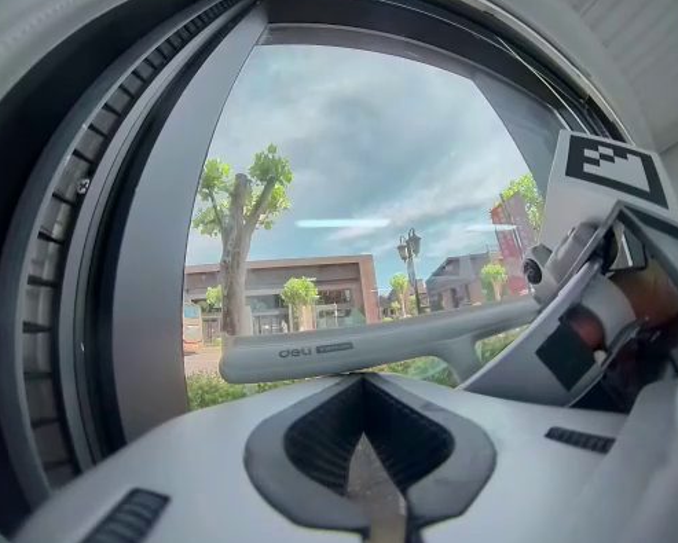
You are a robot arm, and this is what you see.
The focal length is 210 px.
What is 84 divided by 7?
12
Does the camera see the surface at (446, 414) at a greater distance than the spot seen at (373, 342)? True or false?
False
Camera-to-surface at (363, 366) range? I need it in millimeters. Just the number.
106
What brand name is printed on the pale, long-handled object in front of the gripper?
deli
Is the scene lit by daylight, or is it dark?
Lit by daylight
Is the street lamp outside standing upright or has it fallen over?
The street lamp is standing upright.
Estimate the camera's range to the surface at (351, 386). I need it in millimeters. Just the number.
93
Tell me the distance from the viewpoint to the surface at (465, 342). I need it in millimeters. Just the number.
110
